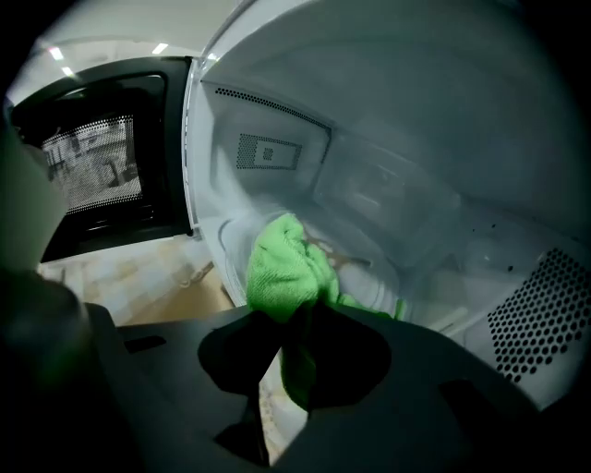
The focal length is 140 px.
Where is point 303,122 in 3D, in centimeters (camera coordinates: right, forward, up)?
(1.1, 20.0, 18.6)

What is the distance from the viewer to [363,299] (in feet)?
0.532

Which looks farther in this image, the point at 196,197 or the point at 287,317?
the point at 196,197

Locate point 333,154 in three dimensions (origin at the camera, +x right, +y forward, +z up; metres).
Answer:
(0.081, 0.276, 0.170)

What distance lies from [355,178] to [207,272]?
316 millimetres

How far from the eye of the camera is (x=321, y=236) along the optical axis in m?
0.238

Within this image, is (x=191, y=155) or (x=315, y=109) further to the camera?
(x=315, y=109)

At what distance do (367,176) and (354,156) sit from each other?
0.167 feet

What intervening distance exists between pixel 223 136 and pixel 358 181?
25.6cm

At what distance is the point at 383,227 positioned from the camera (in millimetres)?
256

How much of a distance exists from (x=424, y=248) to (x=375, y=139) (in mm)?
215

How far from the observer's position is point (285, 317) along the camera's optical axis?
0.082m

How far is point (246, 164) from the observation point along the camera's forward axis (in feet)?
0.696

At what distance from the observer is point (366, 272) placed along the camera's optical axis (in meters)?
0.201

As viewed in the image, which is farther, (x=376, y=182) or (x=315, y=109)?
(x=376, y=182)

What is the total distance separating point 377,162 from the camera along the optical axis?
0.228 meters

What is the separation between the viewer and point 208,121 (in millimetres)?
116

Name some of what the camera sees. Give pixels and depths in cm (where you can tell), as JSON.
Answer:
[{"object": "round clear glass turntable plate", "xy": [368, 275]}, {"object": "bunched bright-green microfibre cloth", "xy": [284, 262], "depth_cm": 9.1}]
